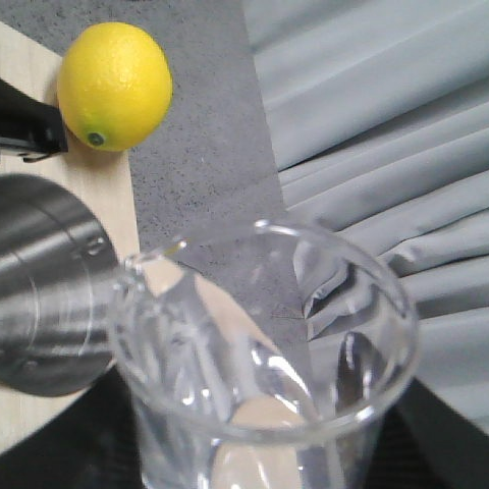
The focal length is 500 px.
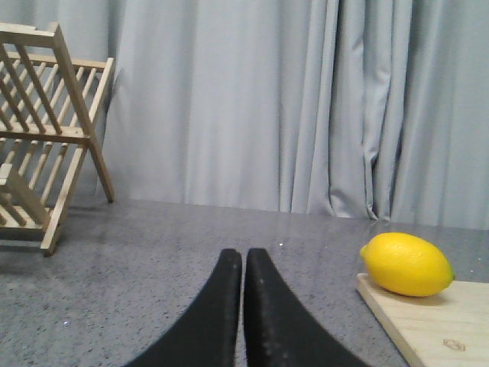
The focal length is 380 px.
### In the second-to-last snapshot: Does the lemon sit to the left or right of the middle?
Left.

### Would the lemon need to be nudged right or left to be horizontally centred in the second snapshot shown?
Left.

